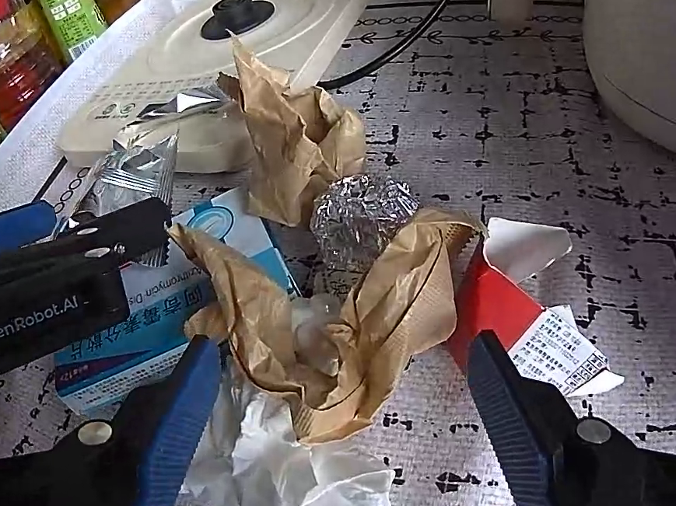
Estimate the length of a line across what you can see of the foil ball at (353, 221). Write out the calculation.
Actual span: about 3.8 cm
Endpoints: (322, 259), (390, 178)
Span in the image = sqrt((390 - 322)^2 + (259 - 178)^2) = 106 px
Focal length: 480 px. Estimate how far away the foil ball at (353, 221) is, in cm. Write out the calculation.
Depth = focal length * actual span / span in the image = 480 * 3.8 / 106 = 17.2 cm
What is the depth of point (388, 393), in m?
0.124
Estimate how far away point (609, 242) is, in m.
0.173
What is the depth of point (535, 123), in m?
0.229
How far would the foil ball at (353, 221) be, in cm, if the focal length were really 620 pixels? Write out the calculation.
Depth = focal length * actual span / span in the image = 620 * 3.8 / 106 = 22.2 cm
